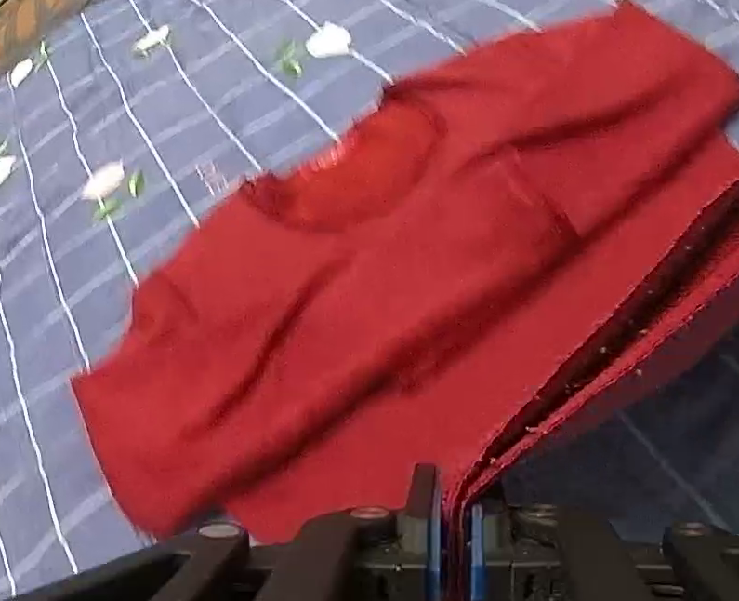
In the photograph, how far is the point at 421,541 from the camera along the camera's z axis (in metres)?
0.103

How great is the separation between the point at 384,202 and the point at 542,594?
0.422 meters

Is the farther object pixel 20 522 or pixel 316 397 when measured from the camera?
pixel 20 522

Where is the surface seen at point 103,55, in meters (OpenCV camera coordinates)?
(-0.346, -0.310, 0.799)

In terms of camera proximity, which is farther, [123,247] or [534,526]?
[123,247]

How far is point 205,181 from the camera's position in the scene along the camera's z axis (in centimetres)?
60.7

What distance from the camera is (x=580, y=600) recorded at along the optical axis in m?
0.072

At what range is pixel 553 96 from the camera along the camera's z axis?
0.492 m

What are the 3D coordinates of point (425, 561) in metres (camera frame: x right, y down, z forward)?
(0.008, 0.039, 0.099)

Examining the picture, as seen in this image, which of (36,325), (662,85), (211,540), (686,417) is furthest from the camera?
(36,325)

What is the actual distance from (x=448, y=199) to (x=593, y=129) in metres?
0.117

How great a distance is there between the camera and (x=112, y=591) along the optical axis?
0.079 metres

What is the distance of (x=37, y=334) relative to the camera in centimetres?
57.6

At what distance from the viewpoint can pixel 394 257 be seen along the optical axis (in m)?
0.468

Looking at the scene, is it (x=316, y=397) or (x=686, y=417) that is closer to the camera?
(x=686, y=417)

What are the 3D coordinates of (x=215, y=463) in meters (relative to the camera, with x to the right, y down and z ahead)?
(-0.096, 0.098, 0.407)

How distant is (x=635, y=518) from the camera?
0.332 m

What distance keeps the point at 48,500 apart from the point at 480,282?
35.8 cm

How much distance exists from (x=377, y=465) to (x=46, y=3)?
3.897 ft

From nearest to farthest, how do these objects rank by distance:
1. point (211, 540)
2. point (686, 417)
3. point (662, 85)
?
point (211, 540)
point (686, 417)
point (662, 85)

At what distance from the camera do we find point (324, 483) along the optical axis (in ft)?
1.299

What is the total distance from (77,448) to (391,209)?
29.9cm

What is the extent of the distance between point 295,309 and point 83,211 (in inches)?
12.28
